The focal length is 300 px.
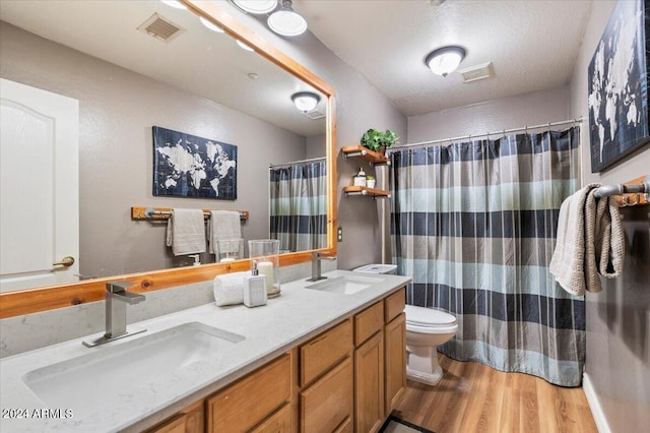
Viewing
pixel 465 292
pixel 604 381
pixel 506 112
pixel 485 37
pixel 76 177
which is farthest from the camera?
pixel 506 112

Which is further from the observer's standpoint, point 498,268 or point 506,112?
point 506,112

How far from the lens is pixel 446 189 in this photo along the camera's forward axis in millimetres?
2656

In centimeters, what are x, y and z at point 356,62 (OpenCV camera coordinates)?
(26, -125, 243)

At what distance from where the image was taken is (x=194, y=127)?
1.32 m

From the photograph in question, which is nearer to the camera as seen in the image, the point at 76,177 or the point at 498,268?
the point at 76,177

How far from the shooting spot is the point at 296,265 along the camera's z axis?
1859 millimetres

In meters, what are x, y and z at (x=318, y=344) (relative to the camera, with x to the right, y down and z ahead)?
(-0.02, 0.46, 1.08)

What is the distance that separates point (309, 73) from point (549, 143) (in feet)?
6.19

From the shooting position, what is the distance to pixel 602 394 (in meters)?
1.69

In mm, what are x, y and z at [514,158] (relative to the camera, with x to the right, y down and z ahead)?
(1507, -465, 2381)

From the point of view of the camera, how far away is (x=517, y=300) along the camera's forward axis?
7.82 feet

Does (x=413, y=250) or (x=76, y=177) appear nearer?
(x=76, y=177)

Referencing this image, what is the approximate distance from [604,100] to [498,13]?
2.85 feet

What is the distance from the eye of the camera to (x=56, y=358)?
80 cm

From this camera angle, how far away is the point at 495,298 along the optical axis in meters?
2.44

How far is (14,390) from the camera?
66cm

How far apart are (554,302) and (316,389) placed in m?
2.11

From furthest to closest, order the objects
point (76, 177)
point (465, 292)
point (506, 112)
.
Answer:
point (506, 112)
point (465, 292)
point (76, 177)

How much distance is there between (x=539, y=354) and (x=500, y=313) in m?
0.38

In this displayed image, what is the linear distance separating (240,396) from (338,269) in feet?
4.90

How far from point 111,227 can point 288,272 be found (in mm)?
967

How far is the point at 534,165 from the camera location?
234 cm
